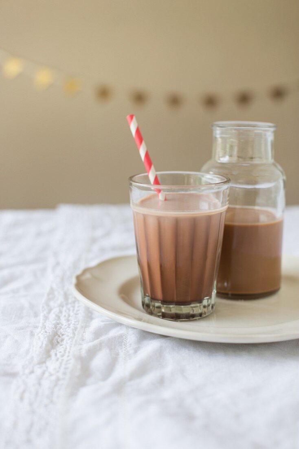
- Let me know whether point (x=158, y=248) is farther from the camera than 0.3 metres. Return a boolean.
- true
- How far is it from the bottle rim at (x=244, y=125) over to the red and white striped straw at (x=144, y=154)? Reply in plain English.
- From the bottle rim at (x=244, y=125) to the red and white striped straw at (x=144, y=154) it is 0.088 metres.
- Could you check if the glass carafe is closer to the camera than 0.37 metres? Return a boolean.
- false
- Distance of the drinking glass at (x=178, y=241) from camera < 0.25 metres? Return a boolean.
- false
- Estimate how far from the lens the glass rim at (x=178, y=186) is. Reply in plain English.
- In this image, the depth of the glass rim at (x=178, y=186) is roughly 0.506 metres.
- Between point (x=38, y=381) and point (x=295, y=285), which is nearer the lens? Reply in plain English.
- In the depth comparison of point (x=295, y=285) and point (x=38, y=381), the closer one is point (x=38, y=381).
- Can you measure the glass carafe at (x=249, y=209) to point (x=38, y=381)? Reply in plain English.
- The vector from the glass carafe at (x=249, y=209) to point (x=38, y=381) has a length of 0.226 metres.
